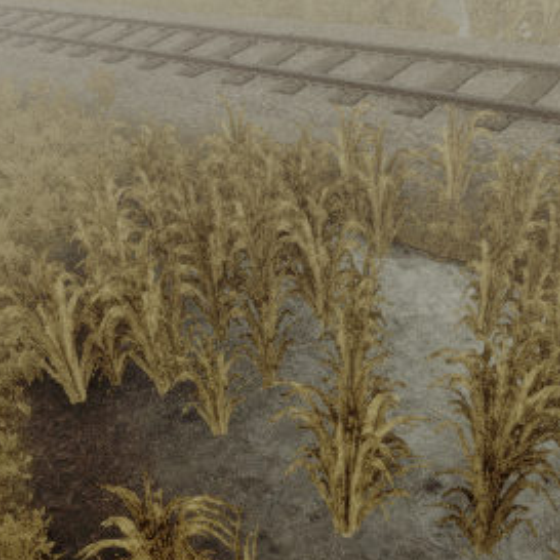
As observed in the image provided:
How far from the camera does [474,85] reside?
11.3m

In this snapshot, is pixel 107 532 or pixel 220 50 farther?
pixel 220 50

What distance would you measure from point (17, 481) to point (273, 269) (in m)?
3.67

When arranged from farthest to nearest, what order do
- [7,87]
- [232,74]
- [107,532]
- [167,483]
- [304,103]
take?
[7,87] > [232,74] > [304,103] > [167,483] > [107,532]

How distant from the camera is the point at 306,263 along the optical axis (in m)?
7.45

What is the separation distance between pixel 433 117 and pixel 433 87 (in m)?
1.04

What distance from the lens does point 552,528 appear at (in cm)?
574

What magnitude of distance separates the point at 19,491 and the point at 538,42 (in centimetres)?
1223

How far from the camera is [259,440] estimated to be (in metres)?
6.65

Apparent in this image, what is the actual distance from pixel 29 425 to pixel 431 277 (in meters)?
5.22

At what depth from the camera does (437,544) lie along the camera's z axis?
18.5 feet

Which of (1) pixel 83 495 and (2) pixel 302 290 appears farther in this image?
(2) pixel 302 290

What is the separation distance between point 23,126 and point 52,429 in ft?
29.3

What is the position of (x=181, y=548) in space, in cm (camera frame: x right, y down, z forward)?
(-71, 192, 451)

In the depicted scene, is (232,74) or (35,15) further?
(35,15)

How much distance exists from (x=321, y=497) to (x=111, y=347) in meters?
2.74

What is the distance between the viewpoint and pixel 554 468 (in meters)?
6.23

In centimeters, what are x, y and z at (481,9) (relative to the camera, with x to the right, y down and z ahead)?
(404, -556, 1472)

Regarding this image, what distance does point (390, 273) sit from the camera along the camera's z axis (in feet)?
28.7

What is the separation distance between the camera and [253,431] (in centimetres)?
675

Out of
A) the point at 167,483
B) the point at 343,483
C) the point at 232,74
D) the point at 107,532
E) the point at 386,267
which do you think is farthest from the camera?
the point at 232,74

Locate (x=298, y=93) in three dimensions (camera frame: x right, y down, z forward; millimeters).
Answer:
(240, -3224, 11870)

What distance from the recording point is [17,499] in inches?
243
